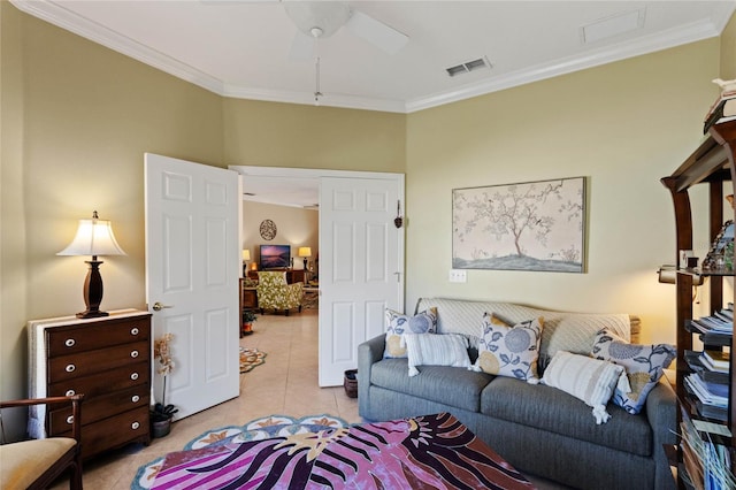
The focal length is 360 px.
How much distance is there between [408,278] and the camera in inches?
152

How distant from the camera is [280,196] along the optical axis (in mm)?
8570

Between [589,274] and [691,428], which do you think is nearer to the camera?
[691,428]

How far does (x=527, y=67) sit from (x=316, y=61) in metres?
1.75

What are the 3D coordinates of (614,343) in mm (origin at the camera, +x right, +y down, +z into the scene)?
(1542, 615, 2262)

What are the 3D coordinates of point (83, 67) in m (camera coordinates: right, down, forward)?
(-1.96, -1.23, 2.50)

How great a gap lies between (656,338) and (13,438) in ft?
13.9

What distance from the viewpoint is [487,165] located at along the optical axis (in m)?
3.35

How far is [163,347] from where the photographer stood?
110 inches

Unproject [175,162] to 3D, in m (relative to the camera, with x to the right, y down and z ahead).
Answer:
(-1.55, -0.66, 2.90)

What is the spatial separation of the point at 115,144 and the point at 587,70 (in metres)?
3.65

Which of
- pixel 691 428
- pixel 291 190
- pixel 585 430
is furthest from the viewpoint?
pixel 291 190

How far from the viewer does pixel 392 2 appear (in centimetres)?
221

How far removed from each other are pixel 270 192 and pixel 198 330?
5.13m

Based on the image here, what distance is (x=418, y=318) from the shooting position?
308 cm

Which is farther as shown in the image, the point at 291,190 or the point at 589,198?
the point at 291,190

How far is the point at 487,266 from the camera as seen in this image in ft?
10.9

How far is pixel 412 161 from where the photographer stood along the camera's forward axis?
383cm

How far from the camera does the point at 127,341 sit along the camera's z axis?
7.98ft

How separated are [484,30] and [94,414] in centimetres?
358

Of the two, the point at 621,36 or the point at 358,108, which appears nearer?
the point at 621,36

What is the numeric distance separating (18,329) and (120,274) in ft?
2.10

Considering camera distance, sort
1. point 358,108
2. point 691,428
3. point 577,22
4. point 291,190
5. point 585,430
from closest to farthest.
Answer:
point 691,428 < point 585,430 < point 577,22 < point 358,108 < point 291,190
